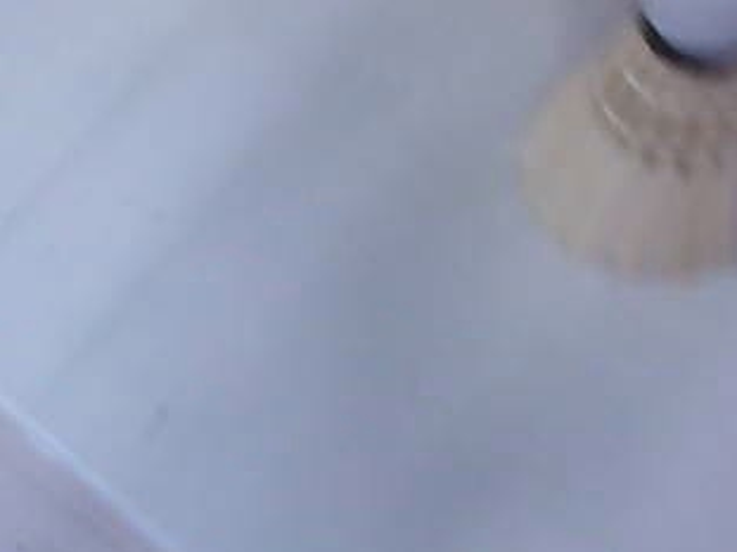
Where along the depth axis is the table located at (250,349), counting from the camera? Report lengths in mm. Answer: around 272 mm
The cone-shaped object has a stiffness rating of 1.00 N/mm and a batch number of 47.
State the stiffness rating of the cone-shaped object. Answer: The cone-shaped object has a stiffness rating of 1.00 N/mm.
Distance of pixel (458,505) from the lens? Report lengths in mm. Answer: around 254 mm
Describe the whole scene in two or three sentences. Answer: A blurry, pale bluish-white surface fills most of the view, with its edge crossing the lower left corner. At the upper right, partly cut off by the frame, is a cream, cone-shaped object that looks like a shuttlecock, with a dark band and a whitish rounded cap at its top.
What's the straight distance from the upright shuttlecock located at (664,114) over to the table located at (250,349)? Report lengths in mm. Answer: around 111 mm
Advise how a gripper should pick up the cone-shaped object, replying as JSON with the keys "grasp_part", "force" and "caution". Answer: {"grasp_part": "rounded cap at the top", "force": "gentle", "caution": "avoid crushing the flared skirt"}
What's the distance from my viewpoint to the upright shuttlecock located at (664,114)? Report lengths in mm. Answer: around 241 mm
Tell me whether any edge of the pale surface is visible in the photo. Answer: Yes, an edge of the pale surface runs across the lower left corner.
